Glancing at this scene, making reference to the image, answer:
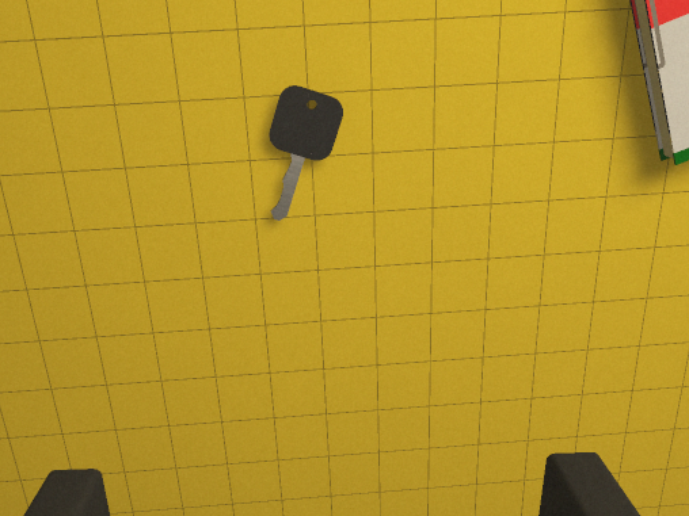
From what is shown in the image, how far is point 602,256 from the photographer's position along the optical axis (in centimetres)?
26.3

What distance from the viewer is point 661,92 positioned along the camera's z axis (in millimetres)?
229

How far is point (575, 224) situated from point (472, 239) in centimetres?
4.8

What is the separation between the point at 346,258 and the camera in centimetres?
25.1

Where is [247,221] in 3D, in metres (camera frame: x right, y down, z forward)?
(-0.044, -0.017, 0.240)

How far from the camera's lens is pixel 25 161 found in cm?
22.1

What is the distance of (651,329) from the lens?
0.920 ft

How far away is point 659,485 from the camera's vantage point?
0.319m

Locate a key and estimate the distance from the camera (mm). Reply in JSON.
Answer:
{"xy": [303, 134], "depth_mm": 225}

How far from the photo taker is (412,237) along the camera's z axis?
0.820ft

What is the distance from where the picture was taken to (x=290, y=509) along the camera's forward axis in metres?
0.302

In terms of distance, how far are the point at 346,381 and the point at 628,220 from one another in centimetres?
15.4

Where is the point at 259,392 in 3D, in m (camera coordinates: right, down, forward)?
(-0.043, 0.067, 0.273)
